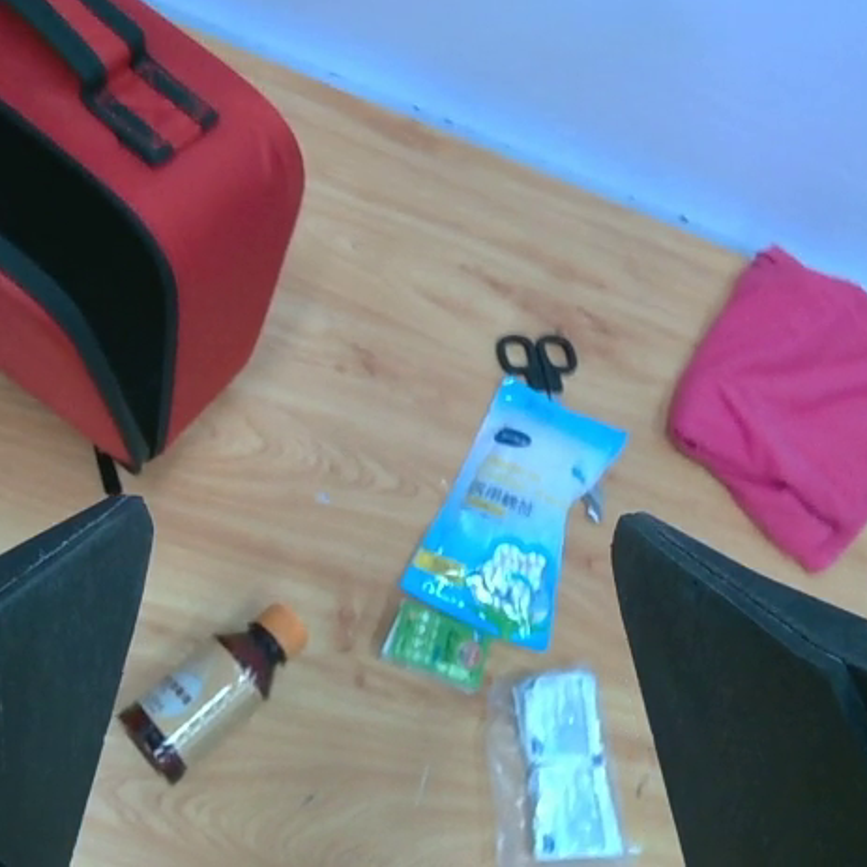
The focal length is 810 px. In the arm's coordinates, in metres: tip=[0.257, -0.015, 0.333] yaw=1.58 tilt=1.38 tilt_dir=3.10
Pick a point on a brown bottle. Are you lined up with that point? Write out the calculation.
Brown bottle: at (205, 699)
Going straight down, the gripper lands at: (222, 738)
Gap right in the picture ≈ -0.012 m
Gap up in the picture ≈ 0.016 m
Picture right, in the arm's axes = (cos(yaw), sin(yaw)) = (cos(1.58), sin(1.58)) = (-0.009, 1.000)
Picture up, in the arm's axes = (-sin(yaw), cos(yaw)) = (-1.000, -0.009)
Move = gap right × picture right + gap up × picture up = -0.012 × (-0.009, 1.000) + 0.016 × (-1.000, -0.009) = (-0.016, -0.012) m
Target = tip + move = (0.257, -0.015) + (-0.016, -0.012) = (0.241, -0.027) m
Distance to move = √((-0.016)² + (-0.012)²) = 0.02000 m
Lined up (within 0.02 m)? 0.02000 ≥ 0.02, so no
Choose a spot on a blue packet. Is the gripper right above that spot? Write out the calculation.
Blue packet: at (485, 562)
Going straight down, the gripper lands at: (222, 738)
Gap right in the picture ≈ 0.148 m
Gap up in the picture ≈ 0.111 m
Picture right, in the arm's axes = (cos(yaw), sin(yaw)) = (cos(1.58), sin(1.58)) = (-0.009, 1.000)
Picture up, in the arm's axes = (-sin(yaw), cos(yaw)) = (-1.000, -0.009)
Move = gap right × picture right + gap up × picture up = 0.148 × (-0.009, 1.000) + 0.111 × (-1.000, -0.009) = (-0.112, 0.147) m
Target = tip + move = (0.257, -0.015) + (-0.112, 0.147) = (0.145, 0.132) m
Distance to move = √((-0.112)² + 0.147²) = 0.185 m
Lined up (within 0.02 m)? 0.185 ≥ 0.02, so no
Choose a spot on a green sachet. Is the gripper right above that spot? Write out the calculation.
Green sachet: at (435, 646)
Going straight down, the gripper lands at: (222, 738)
Gap right in the picture ≈ 0.115 m
Gap up in the picture ≈ 0.057 m
Picture right, in the arm's axes = (cos(yaw), sin(yaw)) = (cos(1.58), sin(1.58)) = (-0.009, 1.000)
Picture up, in the arm's axes = (-sin(yaw), cos(yaw)) = (-1.000, -0.009)
Move = gap right × picture right + gap up × picture up = 0.115 × (-0.009, 1.000) + 0.057 × (-1.000, -0.009) = (-0.058, 0.114) m
Target = tip + move = (0.257, -0.015) + (-0.058, 0.114) = (0.199, 0.099) m
Distance to move = √((-0.058)² + 0.114²) = 0.128 m
Lined up (within 0.02 m)? 0.128 ≥ 0.02, so no
